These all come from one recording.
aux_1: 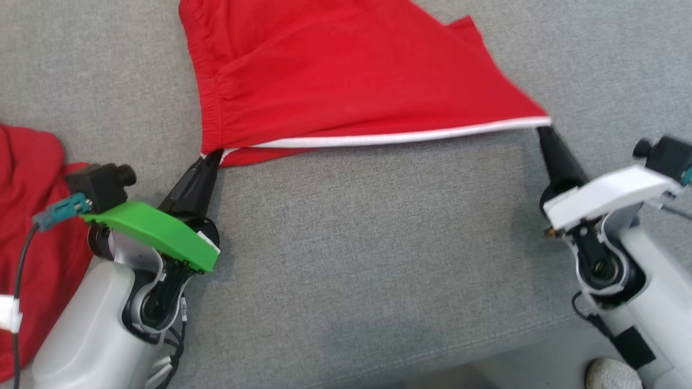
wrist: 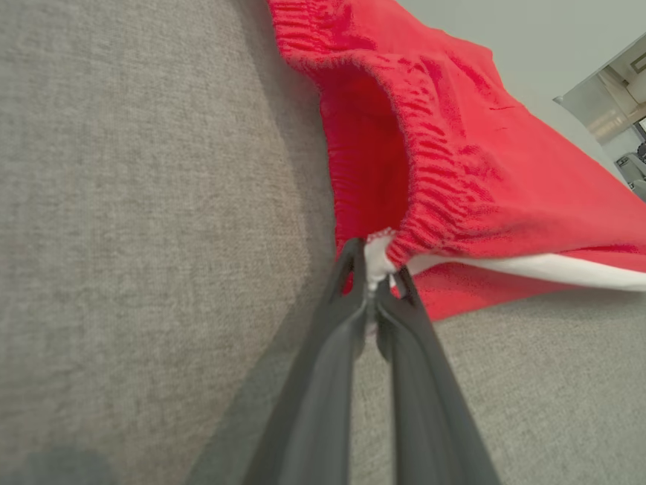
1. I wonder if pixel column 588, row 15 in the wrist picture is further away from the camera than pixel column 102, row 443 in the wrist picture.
yes
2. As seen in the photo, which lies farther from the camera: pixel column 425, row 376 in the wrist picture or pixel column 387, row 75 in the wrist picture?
pixel column 387, row 75 in the wrist picture
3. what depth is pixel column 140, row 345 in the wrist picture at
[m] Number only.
0.078
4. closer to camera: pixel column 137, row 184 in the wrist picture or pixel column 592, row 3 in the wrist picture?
pixel column 137, row 184 in the wrist picture
